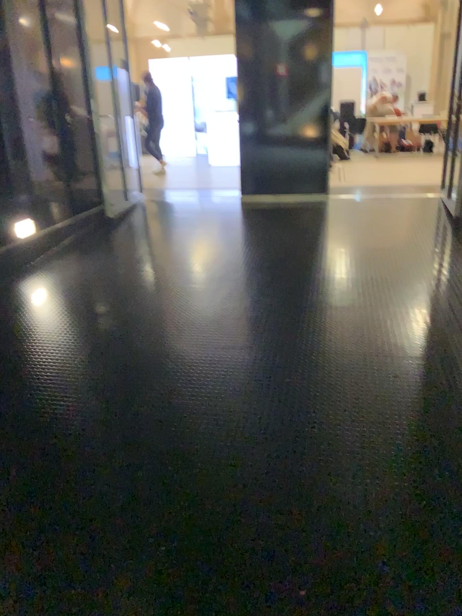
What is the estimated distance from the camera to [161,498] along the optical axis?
196cm

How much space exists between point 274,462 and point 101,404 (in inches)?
37.4

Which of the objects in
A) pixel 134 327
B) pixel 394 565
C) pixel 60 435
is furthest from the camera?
pixel 134 327

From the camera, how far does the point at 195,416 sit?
2.41m

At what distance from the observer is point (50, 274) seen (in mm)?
4379

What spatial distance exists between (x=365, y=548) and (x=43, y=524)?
1141 millimetres

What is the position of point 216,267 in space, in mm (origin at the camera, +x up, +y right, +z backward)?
(323, -127, -4234)

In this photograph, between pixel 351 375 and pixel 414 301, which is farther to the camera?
pixel 414 301

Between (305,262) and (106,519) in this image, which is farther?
(305,262)

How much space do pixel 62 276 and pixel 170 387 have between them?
209 centimetres

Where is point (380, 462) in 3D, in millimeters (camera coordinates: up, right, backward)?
(-632, 601, -2078)

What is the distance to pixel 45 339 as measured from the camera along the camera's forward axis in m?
3.22

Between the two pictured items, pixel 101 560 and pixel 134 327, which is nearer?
pixel 101 560

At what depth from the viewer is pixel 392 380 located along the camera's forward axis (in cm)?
260

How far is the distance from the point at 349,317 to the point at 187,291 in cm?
122

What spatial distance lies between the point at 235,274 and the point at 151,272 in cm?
71

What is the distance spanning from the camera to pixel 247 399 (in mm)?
2514

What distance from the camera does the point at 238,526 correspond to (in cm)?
181

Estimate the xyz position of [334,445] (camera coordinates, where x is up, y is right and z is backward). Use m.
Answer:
(-0.59, 0.44, -2.18)

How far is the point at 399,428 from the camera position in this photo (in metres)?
2.26

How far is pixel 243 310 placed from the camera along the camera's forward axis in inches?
136

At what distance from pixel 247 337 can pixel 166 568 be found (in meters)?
1.61

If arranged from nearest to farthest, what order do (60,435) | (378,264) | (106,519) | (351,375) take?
(106,519)
(60,435)
(351,375)
(378,264)
